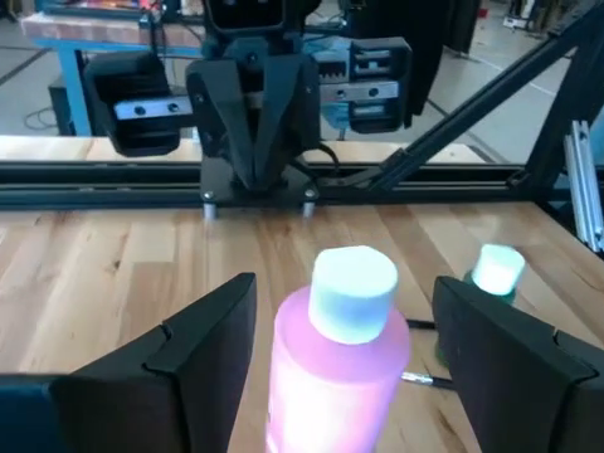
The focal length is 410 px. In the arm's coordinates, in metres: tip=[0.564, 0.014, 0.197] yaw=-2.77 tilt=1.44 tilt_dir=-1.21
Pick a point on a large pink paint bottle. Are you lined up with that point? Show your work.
Large pink paint bottle: pixel (334, 346)
Where the gripper would land if lowered vertically: (336, 393)
Error right in the image ≈ -0.001 m
Error up in the image ≈ 0.011 m
Image right, in the arm's axes = (cos(yaw), sin(yaw)) = (cos(-2.77), sin(-2.77)) = (-0.932, -0.363)
Image up, in the arm's axes = (-sin(yaw), cos(yaw)) = (0.363, -0.932)
Move = error right × image right + error up × image up = -0.001 × (-0.932, -0.363) + 0.011 × (0.363, -0.932) = (0.005, -0.010) m
Goal = tip + move = (0.564, 0.014) + (0.005, -0.010) = (0.569, 0.004) m
Distance to move = √(0.005² + (-0.010)²) = 0.011 m
Lined up (within 0.02 m)? 0.011 < 0.02, so yes
